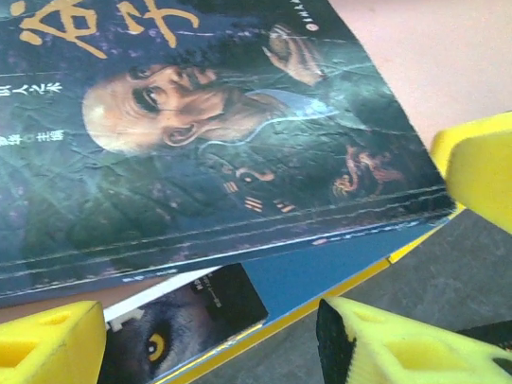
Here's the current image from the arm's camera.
What lateral offset separates the wolf-eye book at <167, 340> from the gripper's fingertips, in inches?
Answer:
left: 1.4
How far ahead, along the approach direction, is the wolf-eye book at <167, 340> from the gripper fingers, in inches? Just the number.
Answer:
6.0
